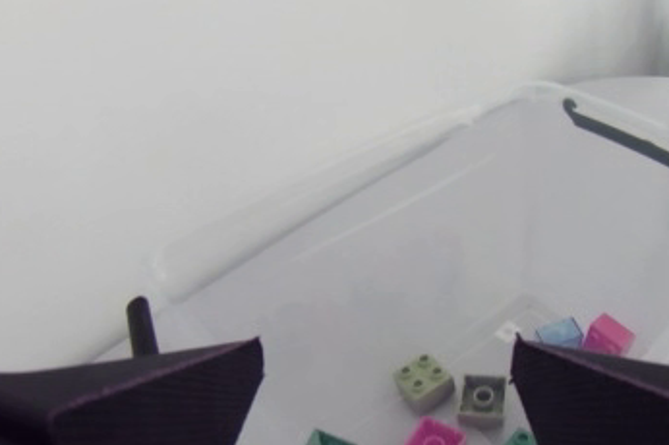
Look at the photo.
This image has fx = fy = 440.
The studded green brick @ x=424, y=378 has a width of 3.5 cm.
